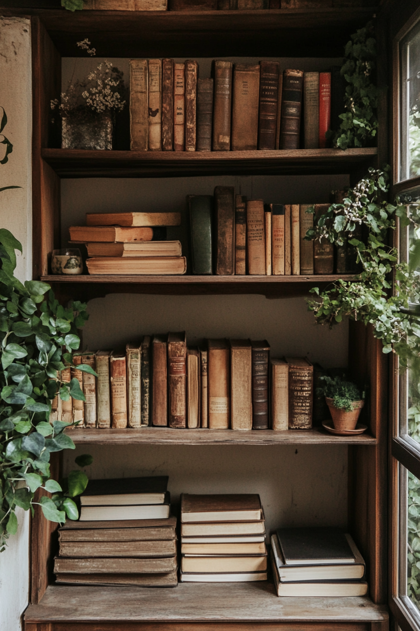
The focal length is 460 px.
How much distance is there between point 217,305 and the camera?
1686mm

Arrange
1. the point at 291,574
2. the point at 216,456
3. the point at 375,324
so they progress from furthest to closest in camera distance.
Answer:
1. the point at 216,456
2. the point at 291,574
3. the point at 375,324

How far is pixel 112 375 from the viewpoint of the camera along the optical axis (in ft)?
4.85

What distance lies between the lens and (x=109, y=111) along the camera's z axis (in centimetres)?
141

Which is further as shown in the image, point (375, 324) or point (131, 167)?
point (131, 167)

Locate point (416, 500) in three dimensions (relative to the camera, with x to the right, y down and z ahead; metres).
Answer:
(0.57, 0.51, 1.25)

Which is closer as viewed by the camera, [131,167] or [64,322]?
[64,322]

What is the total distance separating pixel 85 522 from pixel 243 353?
0.78 meters

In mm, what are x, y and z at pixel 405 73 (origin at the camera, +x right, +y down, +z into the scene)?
(548, -679, 1278)

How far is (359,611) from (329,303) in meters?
0.94

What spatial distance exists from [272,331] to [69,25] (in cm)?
119

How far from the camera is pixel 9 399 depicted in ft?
3.84

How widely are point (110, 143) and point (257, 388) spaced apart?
90 cm

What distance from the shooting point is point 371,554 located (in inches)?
56.0

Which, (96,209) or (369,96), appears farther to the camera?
(96,209)

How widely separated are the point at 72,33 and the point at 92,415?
1.23 m

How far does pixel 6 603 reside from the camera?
129 cm

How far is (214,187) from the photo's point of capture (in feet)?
5.42

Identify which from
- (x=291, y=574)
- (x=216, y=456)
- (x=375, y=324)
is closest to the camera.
(x=375, y=324)

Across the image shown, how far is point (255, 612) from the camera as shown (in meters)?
1.37

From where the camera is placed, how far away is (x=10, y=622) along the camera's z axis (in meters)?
1.31

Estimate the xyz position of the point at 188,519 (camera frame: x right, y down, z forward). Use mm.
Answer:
(-72, 675, 1511)

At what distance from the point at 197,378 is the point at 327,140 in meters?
0.85
